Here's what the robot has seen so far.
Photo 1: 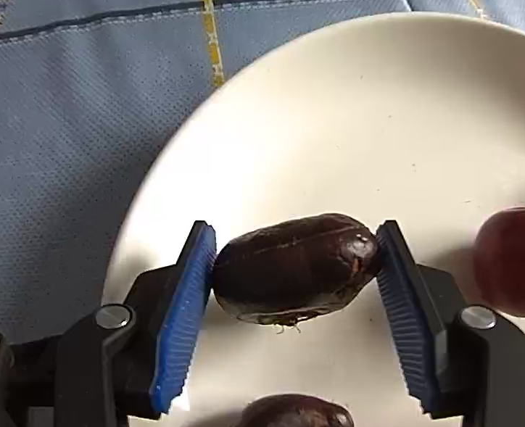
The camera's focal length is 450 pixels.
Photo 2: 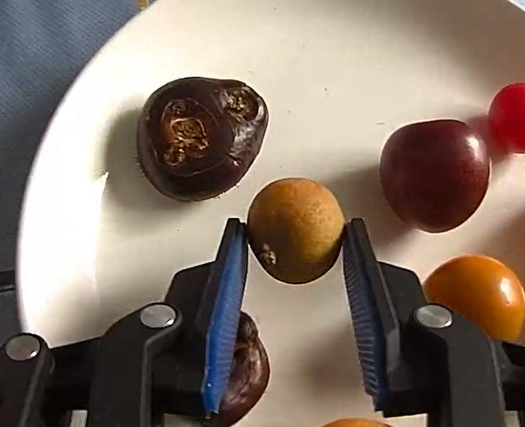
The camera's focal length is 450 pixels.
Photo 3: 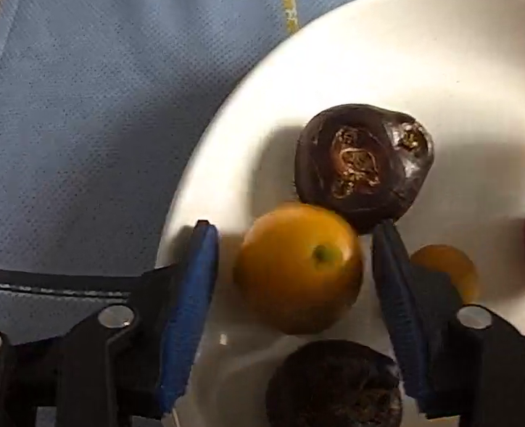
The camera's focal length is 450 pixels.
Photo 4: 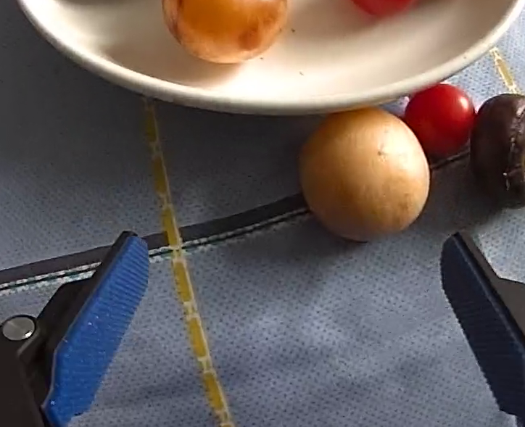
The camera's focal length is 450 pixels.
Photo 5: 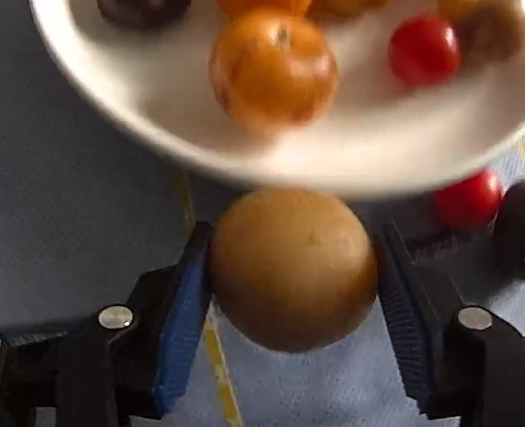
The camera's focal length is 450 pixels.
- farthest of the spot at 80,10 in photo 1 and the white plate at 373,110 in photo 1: spot at 80,10 in photo 1
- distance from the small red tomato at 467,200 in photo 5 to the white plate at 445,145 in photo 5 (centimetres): 2.2
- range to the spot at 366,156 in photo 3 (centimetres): 13.4
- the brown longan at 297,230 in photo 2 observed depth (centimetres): 11.2
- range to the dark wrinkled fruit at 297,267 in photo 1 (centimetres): 10.7
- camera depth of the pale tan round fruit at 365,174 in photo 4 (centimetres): 13.3
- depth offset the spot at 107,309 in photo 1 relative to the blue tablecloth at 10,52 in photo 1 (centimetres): -11.2
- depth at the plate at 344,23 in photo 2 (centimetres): 18.1
